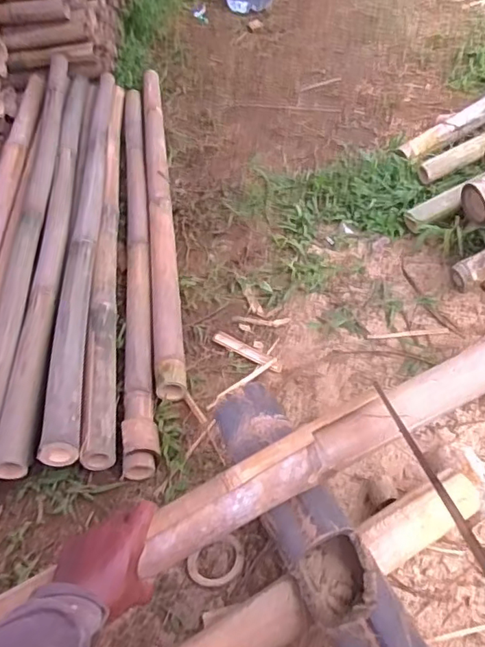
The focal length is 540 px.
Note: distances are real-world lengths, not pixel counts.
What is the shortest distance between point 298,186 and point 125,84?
121.0 centimetres

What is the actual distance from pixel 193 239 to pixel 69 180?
42.5cm

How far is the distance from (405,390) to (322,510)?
0.183 meters

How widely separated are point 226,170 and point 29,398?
1025 millimetres

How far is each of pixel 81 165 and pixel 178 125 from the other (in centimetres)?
50.4

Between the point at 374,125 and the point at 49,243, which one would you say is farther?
the point at 374,125

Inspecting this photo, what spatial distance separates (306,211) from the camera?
144.2 cm

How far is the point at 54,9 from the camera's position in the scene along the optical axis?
2.121 meters

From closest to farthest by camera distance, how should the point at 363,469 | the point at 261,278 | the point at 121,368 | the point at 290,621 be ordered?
1. the point at 290,621
2. the point at 363,469
3. the point at 121,368
4. the point at 261,278

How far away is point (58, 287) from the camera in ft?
3.930

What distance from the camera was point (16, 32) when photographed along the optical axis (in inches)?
82.92

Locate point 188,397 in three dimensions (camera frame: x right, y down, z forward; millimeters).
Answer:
(-101, 141, 1020)

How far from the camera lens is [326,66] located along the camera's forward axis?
2.197m

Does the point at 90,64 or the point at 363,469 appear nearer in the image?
the point at 363,469

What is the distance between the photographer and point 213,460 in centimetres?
93.3

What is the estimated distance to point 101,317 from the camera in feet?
3.727

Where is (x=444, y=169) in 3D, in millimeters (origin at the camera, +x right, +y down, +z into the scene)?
(541, -411, 1412)

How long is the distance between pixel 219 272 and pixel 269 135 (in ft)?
2.472

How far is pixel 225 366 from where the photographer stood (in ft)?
3.586

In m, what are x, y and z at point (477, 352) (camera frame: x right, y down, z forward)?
(0.309, 0.038, 0.684)

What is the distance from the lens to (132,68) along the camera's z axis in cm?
239.8

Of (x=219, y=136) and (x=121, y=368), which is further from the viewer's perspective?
(x=219, y=136)

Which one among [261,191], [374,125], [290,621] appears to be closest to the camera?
[290,621]
